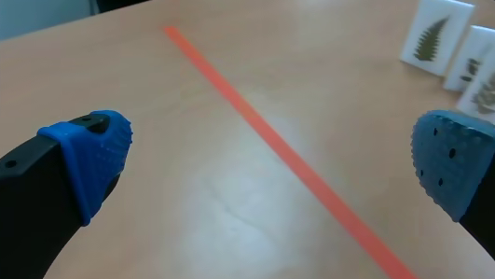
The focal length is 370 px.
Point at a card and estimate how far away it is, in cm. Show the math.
Location: (441, 20)
Edge pixels: (413, 23), (457, 41)
Size in pixels = sqrt((457 - 413)^2 + (41 - 23)^2) = 48 px
Physical size ≈ 6.2 cm
Distance = focal length * physical size / size in pixels = 370 * 6.2 / 48 = 47.8 cm
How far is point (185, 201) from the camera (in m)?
0.369
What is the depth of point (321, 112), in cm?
46.1
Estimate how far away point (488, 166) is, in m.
0.081
